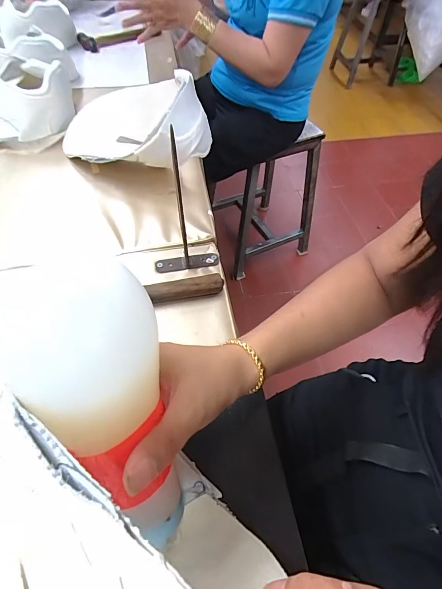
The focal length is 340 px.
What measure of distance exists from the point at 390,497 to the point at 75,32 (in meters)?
1.09

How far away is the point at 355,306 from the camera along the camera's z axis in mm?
327

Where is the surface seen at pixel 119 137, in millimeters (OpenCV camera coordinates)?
(-172, -266, 580)

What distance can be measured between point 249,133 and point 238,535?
0.87 metres

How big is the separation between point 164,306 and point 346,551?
310 mm

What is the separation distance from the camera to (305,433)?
1.297 feet

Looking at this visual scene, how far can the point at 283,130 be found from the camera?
915 mm

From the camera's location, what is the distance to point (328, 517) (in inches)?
13.98

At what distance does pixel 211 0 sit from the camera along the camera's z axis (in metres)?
0.73

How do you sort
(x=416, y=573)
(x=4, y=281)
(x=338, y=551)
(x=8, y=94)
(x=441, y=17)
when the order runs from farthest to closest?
(x=441, y=17)
(x=8, y=94)
(x=4, y=281)
(x=338, y=551)
(x=416, y=573)

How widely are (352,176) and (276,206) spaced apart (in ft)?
1.35

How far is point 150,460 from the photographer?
177mm

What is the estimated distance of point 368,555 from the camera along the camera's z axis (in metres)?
0.30

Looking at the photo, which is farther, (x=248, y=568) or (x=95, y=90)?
(x=95, y=90)

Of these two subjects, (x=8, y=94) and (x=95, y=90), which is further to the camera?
(x=95, y=90)

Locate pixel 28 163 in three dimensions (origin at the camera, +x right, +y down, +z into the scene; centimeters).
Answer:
(-32.5, -22.1, 57.7)

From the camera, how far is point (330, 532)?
0.35 m

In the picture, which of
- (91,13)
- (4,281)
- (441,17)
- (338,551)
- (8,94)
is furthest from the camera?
(441,17)

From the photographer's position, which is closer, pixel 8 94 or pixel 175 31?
pixel 8 94

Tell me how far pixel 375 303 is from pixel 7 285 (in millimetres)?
422

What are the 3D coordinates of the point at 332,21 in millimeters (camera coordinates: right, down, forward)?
(241, -592, 744)

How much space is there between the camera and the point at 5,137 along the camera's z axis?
58.0 centimetres

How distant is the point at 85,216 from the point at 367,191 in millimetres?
1543
